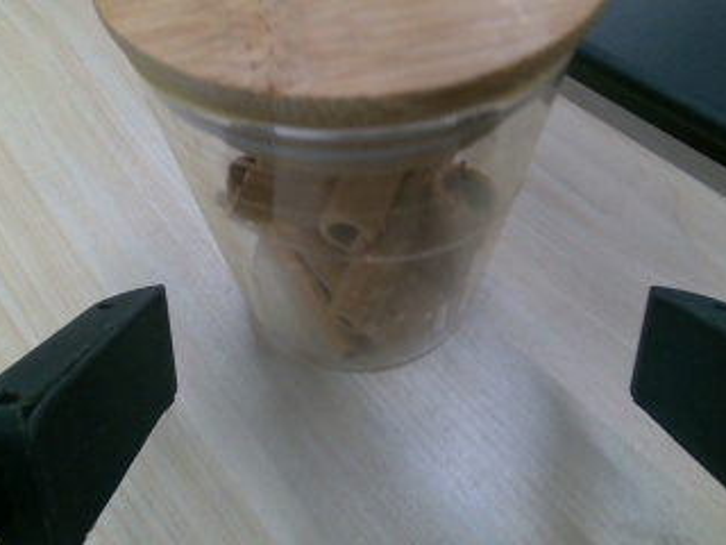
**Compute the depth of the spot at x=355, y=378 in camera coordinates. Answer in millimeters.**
120 mm.

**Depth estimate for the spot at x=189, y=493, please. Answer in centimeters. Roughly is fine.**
11 cm.

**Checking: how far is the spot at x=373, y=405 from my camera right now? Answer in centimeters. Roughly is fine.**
12 cm.

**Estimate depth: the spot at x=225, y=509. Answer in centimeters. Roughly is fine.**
11 cm.

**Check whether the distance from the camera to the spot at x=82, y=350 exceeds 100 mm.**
No.

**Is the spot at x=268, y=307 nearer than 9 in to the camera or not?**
Yes.

